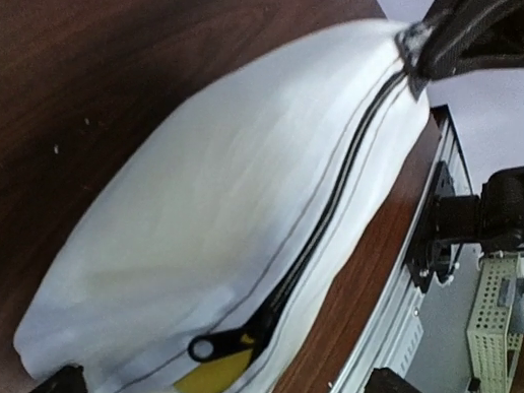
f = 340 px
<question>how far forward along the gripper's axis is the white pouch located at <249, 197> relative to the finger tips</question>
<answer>approx. 2.4 cm</answer>
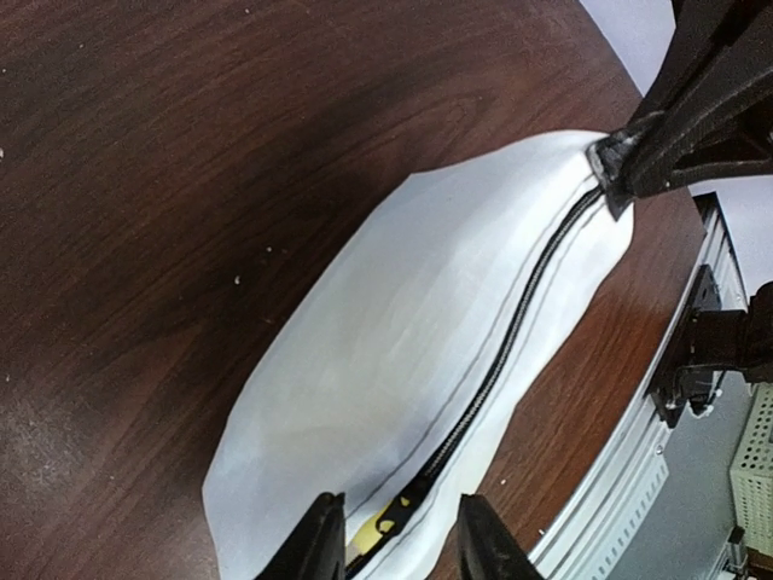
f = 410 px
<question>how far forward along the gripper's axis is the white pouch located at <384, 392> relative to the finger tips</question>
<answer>approx. 1.8 cm</answer>
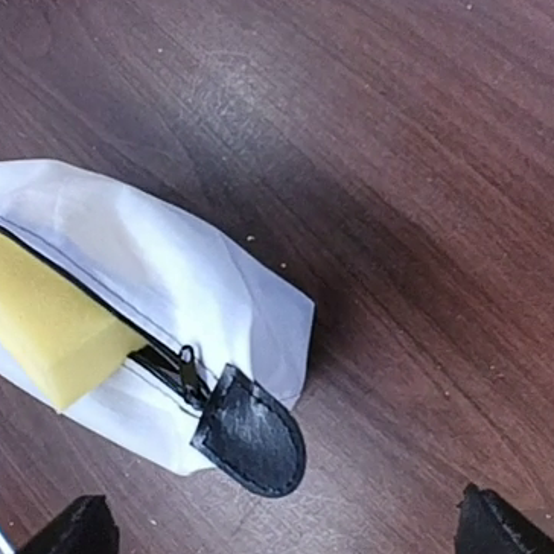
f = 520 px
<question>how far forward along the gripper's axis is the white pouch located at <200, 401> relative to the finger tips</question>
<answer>approx. 5.7 cm</answer>
